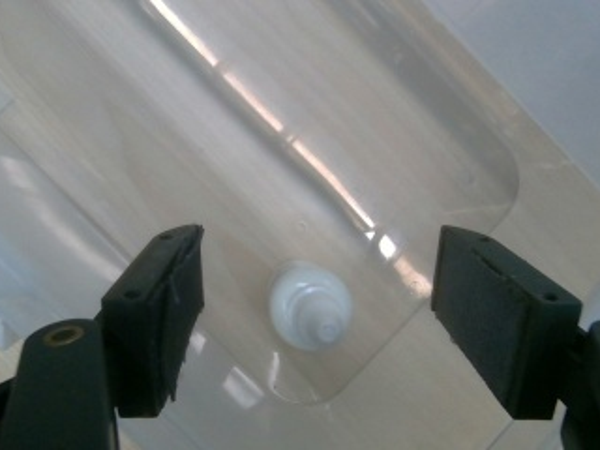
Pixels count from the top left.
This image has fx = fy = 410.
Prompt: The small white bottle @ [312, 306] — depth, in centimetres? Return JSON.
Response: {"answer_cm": 19.1}

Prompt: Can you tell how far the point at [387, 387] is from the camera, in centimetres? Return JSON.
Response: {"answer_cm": 21.0}

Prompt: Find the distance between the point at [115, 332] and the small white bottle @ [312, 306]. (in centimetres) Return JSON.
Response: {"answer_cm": 12.9}

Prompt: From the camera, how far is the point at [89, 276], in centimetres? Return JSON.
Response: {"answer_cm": 19.1}

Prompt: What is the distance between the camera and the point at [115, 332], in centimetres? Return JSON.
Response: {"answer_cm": 6.9}

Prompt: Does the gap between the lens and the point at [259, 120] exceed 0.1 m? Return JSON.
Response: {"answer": true}

